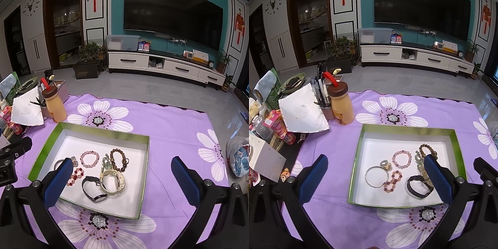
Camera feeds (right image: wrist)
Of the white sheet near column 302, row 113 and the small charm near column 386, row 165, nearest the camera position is the small charm.
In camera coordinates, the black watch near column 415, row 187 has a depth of 0.267 metres.
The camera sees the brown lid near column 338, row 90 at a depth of 0.312 metres.
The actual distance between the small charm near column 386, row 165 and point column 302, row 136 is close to 0.312 metres.
